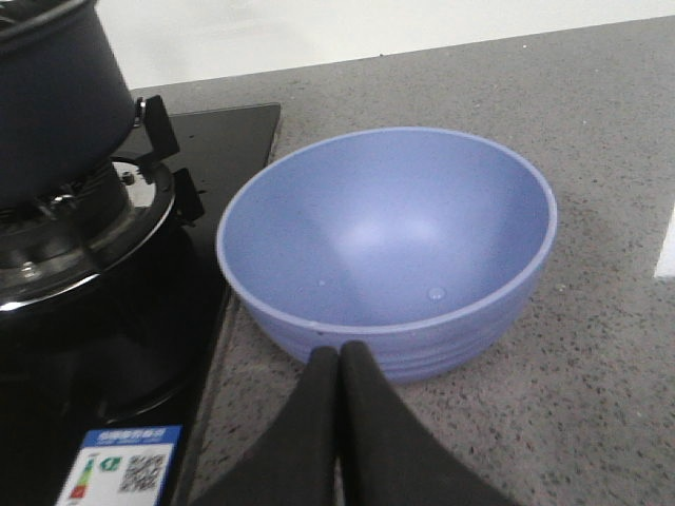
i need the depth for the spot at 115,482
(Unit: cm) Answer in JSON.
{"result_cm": 22.3}
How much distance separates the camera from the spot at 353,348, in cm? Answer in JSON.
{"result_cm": 11.0}
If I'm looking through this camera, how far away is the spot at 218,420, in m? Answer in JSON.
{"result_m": 0.245}
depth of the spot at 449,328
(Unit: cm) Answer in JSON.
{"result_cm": 17.9}
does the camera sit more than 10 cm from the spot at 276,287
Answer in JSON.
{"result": true}
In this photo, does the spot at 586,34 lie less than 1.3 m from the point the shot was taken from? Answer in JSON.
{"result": true}
